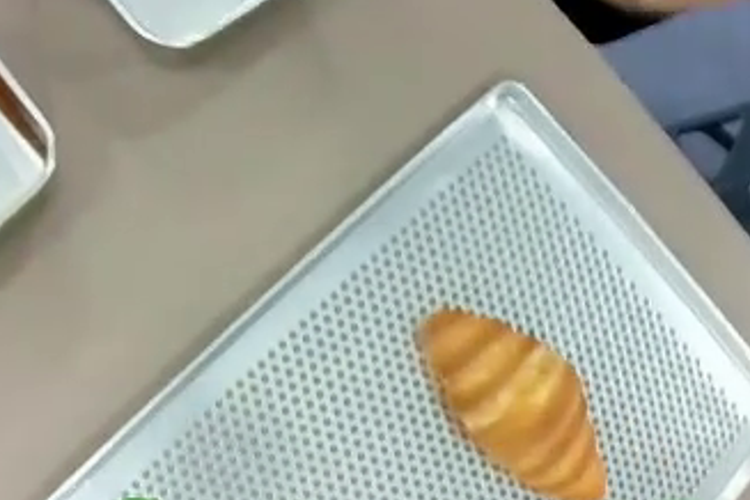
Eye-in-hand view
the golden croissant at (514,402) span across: 7.0 cm
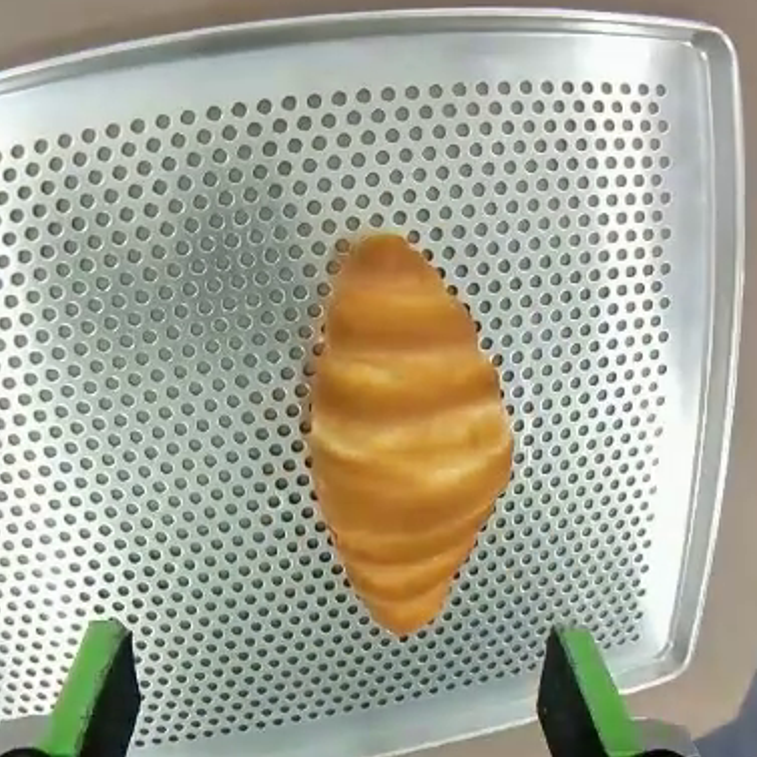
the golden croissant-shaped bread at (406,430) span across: 6.6 cm
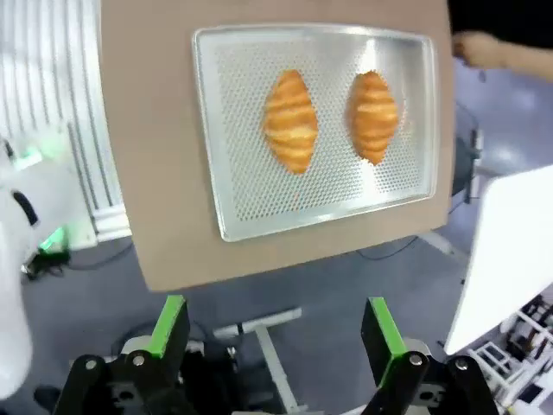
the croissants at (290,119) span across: 7.3 cm
